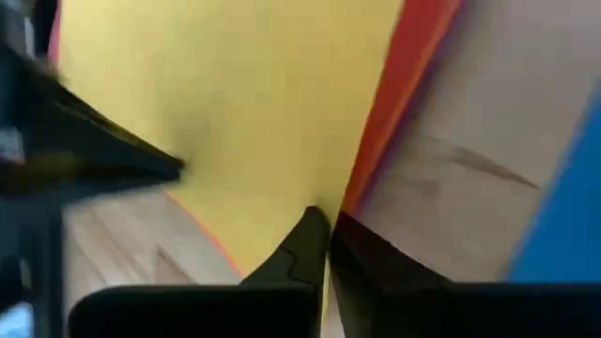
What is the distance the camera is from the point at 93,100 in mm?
251

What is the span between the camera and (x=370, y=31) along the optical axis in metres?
0.110

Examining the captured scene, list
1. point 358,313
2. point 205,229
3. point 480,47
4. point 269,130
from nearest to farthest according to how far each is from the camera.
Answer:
point 358,313
point 480,47
point 269,130
point 205,229

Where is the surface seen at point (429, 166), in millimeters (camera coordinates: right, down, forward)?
(43, -1, 102)

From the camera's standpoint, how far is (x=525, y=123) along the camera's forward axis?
8.5 centimetres

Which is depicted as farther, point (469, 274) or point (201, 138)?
point (201, 138)

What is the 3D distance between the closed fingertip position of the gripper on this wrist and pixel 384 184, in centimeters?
2.5

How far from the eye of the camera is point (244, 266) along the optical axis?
0.166 metres

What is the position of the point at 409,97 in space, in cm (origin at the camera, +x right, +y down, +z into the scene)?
(3.7, -2.5, 10.4)

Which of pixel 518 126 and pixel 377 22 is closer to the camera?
pixel 518 126

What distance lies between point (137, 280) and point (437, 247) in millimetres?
242

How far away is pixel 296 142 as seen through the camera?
0.136 m

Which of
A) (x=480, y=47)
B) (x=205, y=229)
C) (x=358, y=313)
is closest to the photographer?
(x=358, y=313)

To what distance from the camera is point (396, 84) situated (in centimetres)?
10.7

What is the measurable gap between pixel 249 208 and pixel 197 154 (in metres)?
0.049

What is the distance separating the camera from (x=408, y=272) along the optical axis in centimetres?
6.1

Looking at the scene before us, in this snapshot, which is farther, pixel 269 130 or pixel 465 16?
pixel 269 130

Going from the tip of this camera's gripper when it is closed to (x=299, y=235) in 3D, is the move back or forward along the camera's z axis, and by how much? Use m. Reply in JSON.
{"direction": "back", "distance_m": 0.029}

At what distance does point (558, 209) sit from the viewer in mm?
83

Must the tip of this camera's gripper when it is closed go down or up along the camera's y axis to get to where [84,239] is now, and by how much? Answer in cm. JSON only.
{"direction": "down", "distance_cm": 5.5}

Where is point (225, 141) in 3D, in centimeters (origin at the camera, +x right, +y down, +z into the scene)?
(-4.0, -1.6, 16.3)

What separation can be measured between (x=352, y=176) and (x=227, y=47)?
0.305 feet

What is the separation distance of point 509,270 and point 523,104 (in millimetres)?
49

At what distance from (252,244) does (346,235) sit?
89 mm

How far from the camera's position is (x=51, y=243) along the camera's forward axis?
342 millimetres

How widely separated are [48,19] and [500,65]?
0.373 m

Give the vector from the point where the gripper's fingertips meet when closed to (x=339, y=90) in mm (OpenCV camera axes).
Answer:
(5, -50, 12)
